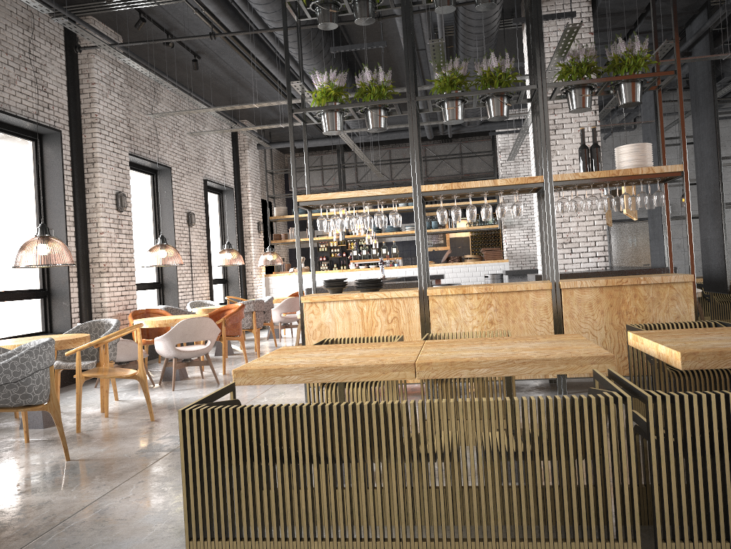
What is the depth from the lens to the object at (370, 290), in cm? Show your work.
Edges: (355, 290), (381, 290)
True span parallel to the image plane ≈ 26.4 cm
Span in pixels = 381 - 355 = 26 px
Focal length ≈ 630 px
Depth = focal length × true span / span in pixels = 630 × 26.4 / 26 = 639.7 cm
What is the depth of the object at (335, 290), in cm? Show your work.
Edges: (325, 289), (344, 288)
True span parallel to the image plane ≈ 19.3 cm
Span in pixels = √((344 - 325)² + (289 - 288)²) = 19 px
Depth = focal length × true span / span in pixels = 630 × 19.3 / 19 = 639.9 cm
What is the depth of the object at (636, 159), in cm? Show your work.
Edges: (615, 160), (653, 160)
True span parallel to the image plane ≈ 36.4 cm
Span in pixels = 653 - 615 = 38 px
Depth = focal length × true span / span in pixels = 630 × 36.4 / 38 = 603.5 cm
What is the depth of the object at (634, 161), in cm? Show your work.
Edges: (615, 161), (653, 161)
True span parallel to the image plane ≈ 36.7 cm
Span in pixels = 653 - 615 = 38 px
Depth = focal length × true span / span in pixels = 630 × 36.7 / 38 = 608.4 cm
